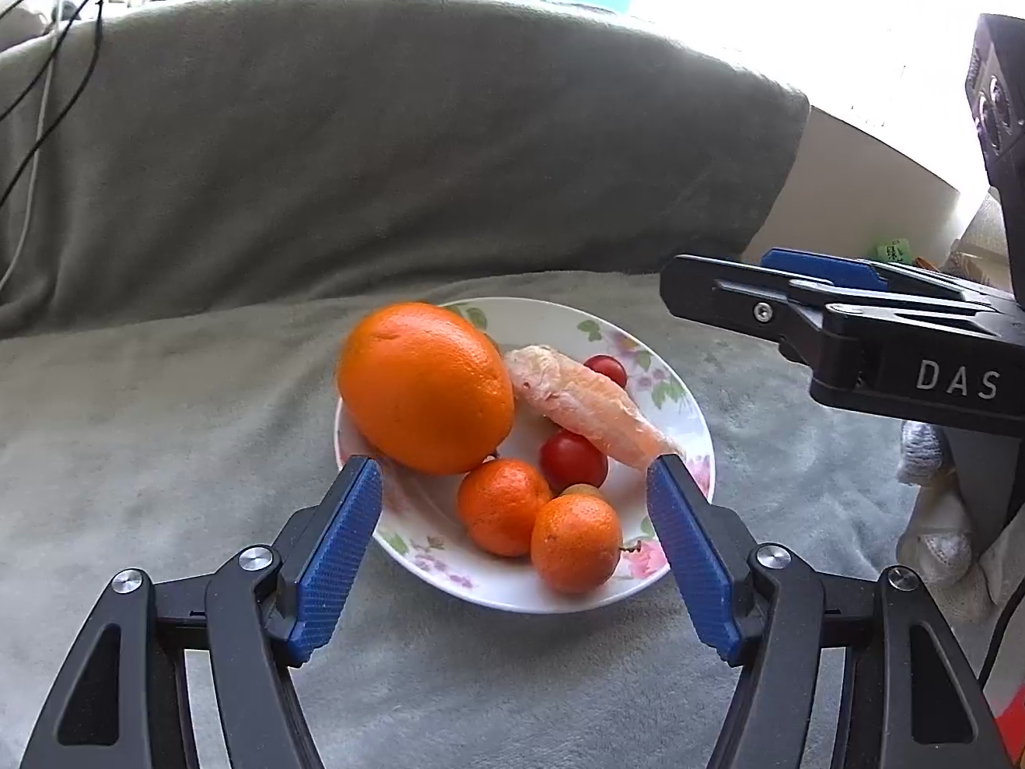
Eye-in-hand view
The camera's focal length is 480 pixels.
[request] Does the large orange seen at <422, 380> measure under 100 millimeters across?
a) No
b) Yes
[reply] b
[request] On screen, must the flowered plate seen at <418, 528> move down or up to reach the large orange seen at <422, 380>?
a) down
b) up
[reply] b
